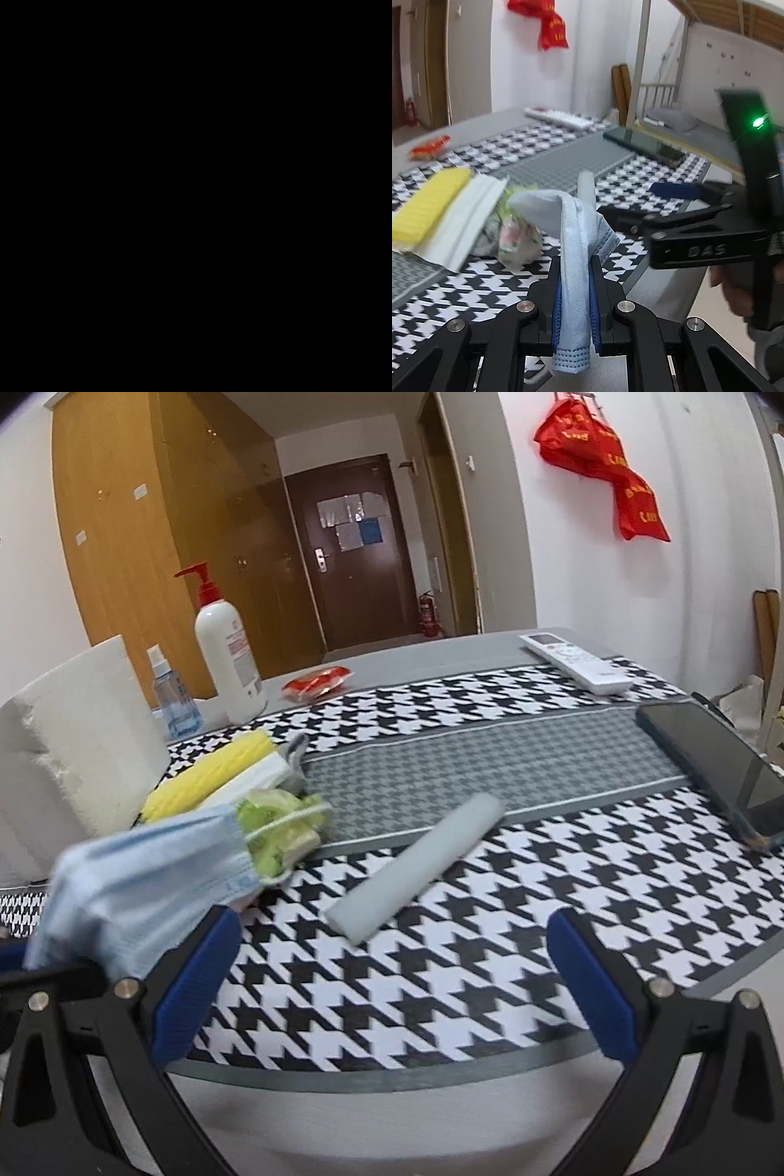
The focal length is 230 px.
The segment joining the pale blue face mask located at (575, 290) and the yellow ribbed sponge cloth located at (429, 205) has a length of 0.191 m.
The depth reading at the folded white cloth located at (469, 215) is 0.205 m.
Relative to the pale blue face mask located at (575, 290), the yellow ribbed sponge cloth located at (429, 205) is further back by 0.101 m.
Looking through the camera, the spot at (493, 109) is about 1.307 m away.
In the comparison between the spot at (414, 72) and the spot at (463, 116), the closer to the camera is the spot at (463, 116).
